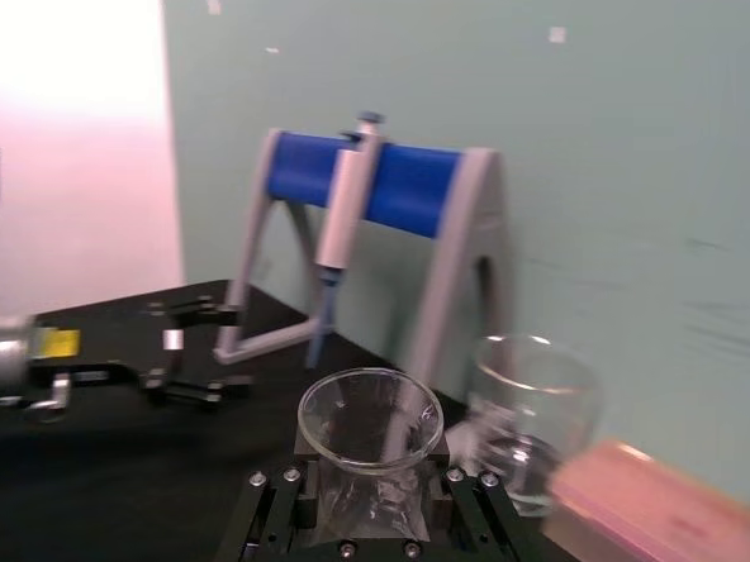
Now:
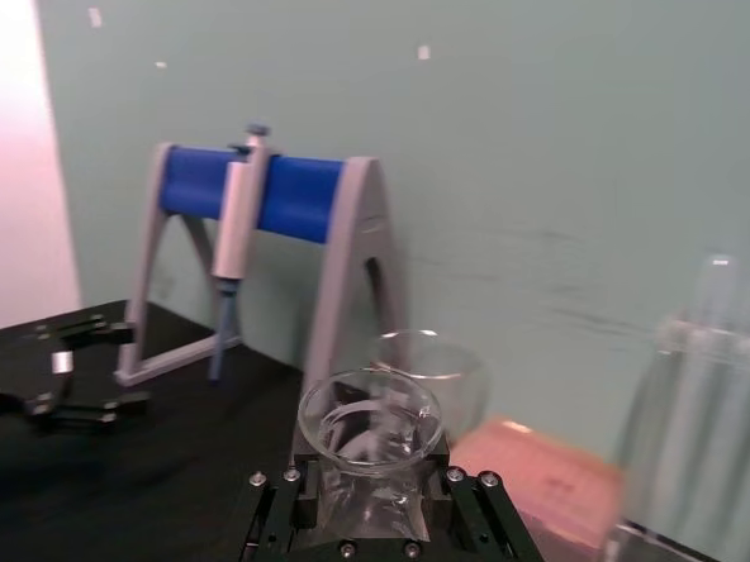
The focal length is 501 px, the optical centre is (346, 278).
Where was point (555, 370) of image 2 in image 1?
[687, 395]
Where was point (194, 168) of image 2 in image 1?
[303, 155]
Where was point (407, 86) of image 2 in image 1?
[534, 73]
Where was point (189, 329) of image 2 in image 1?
[285, 313]
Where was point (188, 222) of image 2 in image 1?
[291, 208]
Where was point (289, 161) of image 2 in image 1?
[403, 150]
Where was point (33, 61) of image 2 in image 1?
[156, 49]
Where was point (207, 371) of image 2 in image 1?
[304, 358]
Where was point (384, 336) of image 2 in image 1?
[490, 338]
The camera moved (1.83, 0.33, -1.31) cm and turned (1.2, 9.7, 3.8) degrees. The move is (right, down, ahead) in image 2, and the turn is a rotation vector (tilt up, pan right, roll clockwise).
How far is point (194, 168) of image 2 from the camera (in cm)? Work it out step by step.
Same point in image 1: (303, 155)
Lens distortion: small
Without the rotation = (303, 155) rotated by (-1.2, -9.7, -3.8) degrees = (208, 169)
Shift in x = 208 − 194 = 14 px
Pixels from centre = 208 − 346 = -138 px
Depth = (focal length × move right − pixels from centre × move ahead) / shift = (501 × 1.83 − (-138) × (-1.31)) / 14 = (916.83 − 180.78) / 14 = 736.05 / 14 = 52.6 cm
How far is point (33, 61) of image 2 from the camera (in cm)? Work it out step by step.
Same point in image 1: (156, 49)
Lens distortion: small
Without the rotation = (156, 49) rotated by (-1.2, -9.7, -3.8) degrees = (38, 59)
Shift in x = 38 − 33 = 5 px, too small to triangulate
Depth by eye ≈ 89.1 cm
